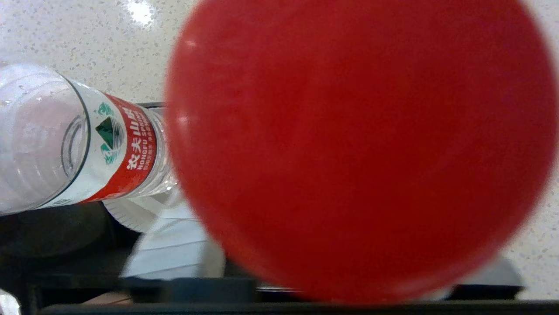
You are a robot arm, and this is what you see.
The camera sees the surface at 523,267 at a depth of 8.1 in.
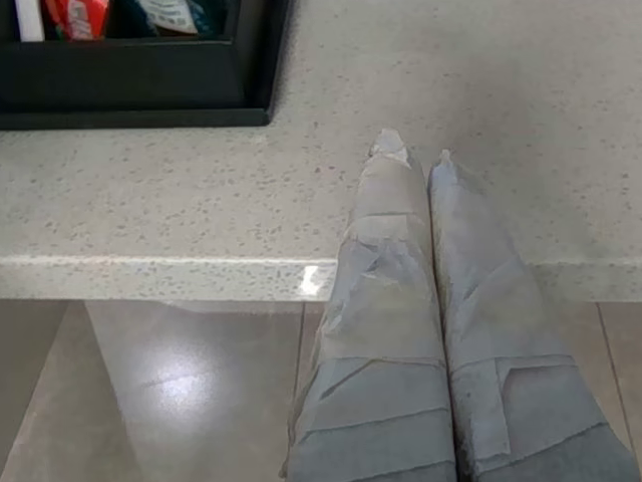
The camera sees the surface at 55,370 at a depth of 53.4 in.
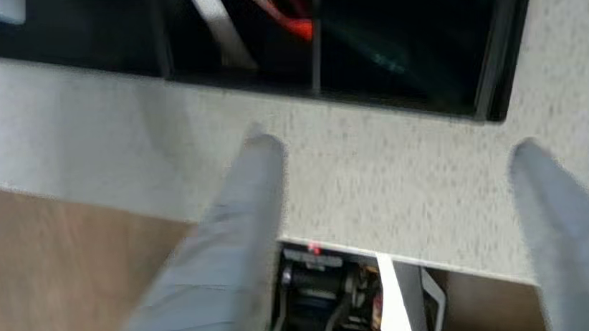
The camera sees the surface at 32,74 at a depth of 12.9 in.
